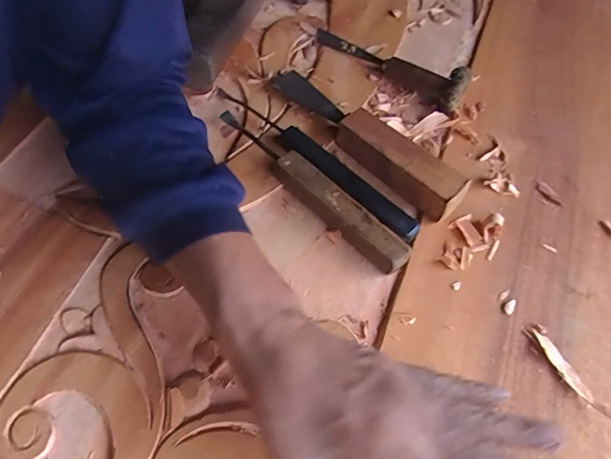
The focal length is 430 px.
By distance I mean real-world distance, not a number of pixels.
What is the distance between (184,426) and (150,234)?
0.136 meters

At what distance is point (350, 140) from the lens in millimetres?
409

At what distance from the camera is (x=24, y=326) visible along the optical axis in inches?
12.19

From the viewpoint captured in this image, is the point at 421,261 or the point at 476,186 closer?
the point at 421,261

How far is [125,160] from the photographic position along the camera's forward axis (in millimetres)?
297

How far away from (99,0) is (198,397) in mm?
262

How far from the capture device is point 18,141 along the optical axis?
0.378 meters

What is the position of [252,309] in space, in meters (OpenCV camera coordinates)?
(-0.031, 0.047, 0.251)

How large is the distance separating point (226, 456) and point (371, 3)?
20.40 inches

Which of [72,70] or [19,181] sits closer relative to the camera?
[72,70]

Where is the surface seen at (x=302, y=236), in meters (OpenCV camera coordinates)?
(-0.003, 0.006, 0.375)

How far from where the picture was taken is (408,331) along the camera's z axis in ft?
1.094

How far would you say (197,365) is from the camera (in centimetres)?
30.9

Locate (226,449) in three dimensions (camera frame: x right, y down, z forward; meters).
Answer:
(-0.052, 0.145, 0.282)

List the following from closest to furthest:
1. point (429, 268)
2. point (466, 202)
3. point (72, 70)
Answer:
point (72, 70) → point (429, 268) → point (466, 202)

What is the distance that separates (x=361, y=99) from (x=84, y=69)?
26.9 cm

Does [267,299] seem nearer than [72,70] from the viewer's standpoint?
Yes

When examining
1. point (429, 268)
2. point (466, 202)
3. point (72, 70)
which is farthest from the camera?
point (466, 202)

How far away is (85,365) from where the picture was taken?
29.9 cm

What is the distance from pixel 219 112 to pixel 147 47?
148mm

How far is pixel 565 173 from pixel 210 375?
377mm

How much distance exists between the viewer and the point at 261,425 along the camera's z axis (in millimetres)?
233

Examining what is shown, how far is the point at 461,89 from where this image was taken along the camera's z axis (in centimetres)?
43.3
